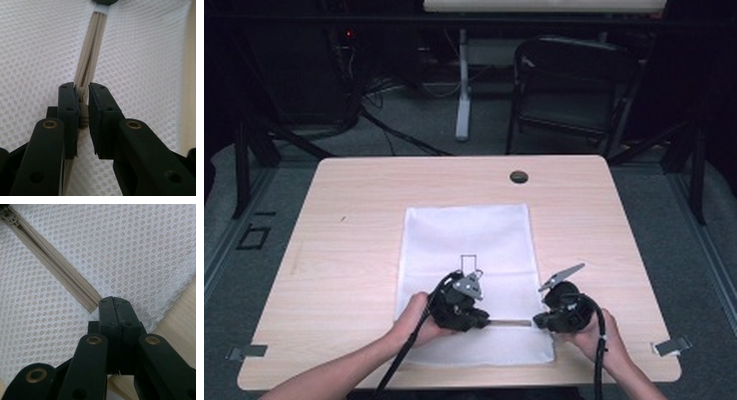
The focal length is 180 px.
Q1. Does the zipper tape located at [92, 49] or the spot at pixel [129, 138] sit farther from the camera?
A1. the zipper tape located at [92, 49]

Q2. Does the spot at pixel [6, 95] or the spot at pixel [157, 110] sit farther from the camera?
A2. the spot at pixel [157, 110]

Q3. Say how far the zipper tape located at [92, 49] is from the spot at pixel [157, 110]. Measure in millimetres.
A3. about 69 mm

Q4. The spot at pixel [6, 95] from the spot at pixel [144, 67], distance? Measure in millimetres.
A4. about 111 mm

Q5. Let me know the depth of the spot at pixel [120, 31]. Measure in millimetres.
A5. about 159 mm

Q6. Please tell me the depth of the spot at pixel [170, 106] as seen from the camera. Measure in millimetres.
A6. about 150 mm

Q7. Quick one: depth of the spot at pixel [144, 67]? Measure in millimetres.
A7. about 154 mm

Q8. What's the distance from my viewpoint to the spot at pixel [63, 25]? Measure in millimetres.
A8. about 142 mm

